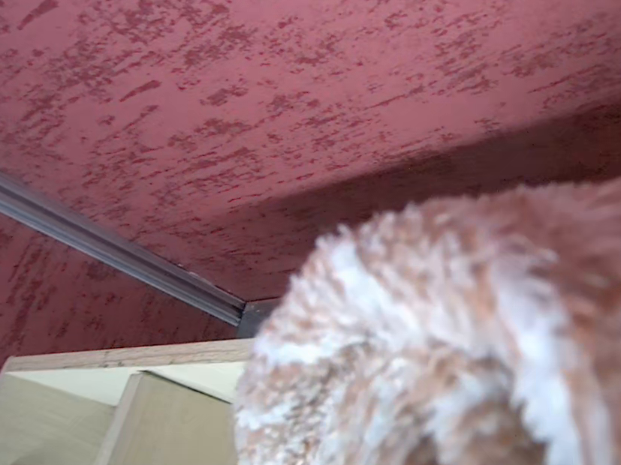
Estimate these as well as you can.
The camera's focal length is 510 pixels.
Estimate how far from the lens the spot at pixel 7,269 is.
81.5 cm
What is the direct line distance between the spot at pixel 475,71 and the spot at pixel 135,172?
45.3 cm
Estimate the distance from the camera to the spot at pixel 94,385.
41.4 cm
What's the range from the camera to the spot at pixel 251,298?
98.0 cm
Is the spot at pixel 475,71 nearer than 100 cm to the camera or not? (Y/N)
Y
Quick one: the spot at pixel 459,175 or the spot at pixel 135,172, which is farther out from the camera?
the spot at pixel 135,172
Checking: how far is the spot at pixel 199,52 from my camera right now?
47.3 cm
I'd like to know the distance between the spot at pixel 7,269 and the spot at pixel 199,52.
49.7 cm
